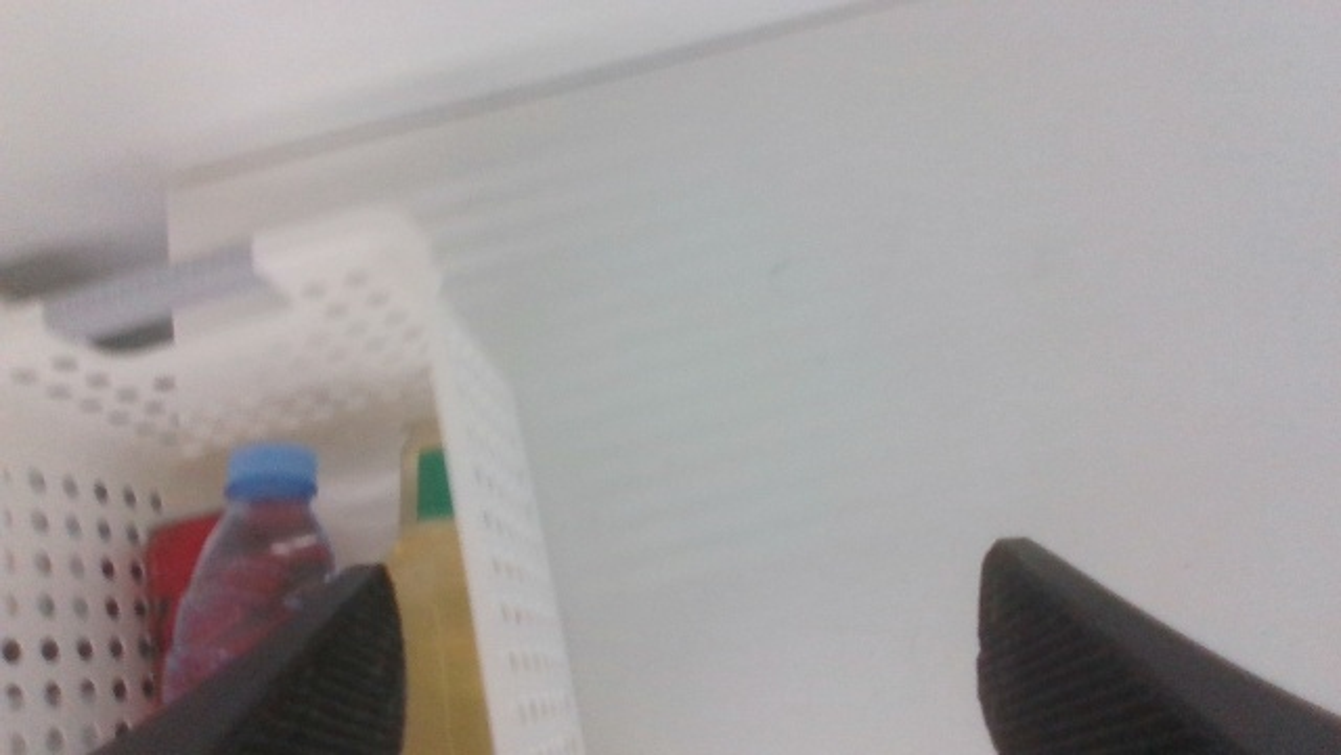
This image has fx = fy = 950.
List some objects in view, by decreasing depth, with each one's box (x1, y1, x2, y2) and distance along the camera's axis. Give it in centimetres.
red package: [145, 514, 222, 680]; 38.8 cm
white perforated plastic basket: [0, 212, 582, 755]; 36.7 cm
plastic bottle with blue cap: [163, 443, 333, 703]; 35.5 cm

